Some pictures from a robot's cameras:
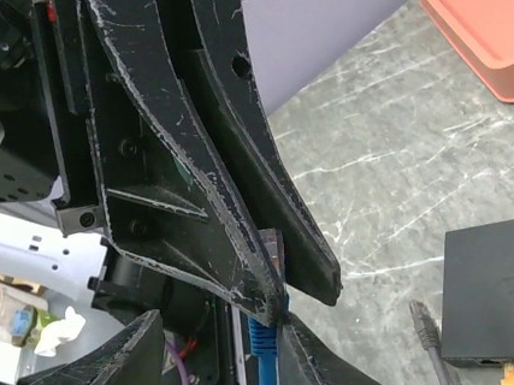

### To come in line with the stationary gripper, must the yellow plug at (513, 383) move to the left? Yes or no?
Yes.

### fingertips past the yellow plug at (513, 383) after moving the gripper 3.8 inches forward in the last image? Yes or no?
Yes.

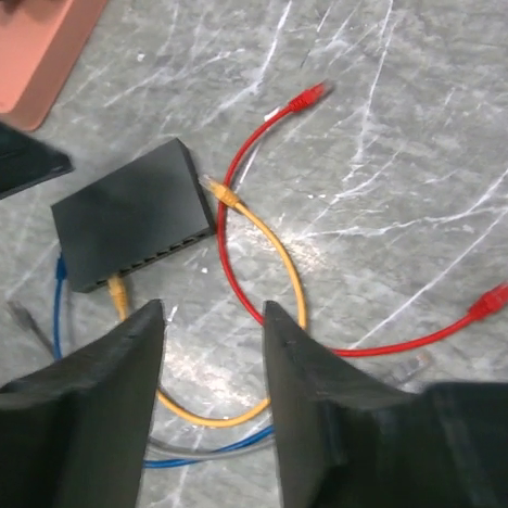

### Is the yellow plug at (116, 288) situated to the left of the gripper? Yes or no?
Yes.

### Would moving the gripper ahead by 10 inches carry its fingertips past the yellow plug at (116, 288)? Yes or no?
Yes.

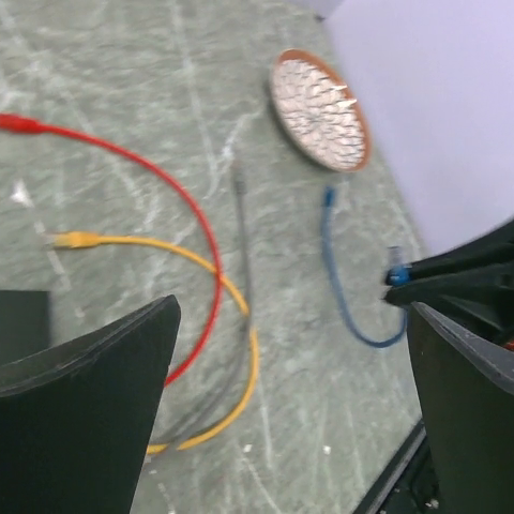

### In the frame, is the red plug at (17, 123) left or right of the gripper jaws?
left

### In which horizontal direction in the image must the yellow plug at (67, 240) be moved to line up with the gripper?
right

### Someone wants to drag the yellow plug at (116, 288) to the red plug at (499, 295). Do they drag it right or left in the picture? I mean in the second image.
right

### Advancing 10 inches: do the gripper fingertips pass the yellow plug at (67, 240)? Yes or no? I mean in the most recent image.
Yes.

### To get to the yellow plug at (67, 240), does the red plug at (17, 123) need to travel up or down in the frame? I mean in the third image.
down

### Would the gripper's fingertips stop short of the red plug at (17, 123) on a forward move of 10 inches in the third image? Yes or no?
No.

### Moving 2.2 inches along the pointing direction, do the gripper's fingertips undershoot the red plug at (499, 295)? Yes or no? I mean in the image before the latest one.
Yes.

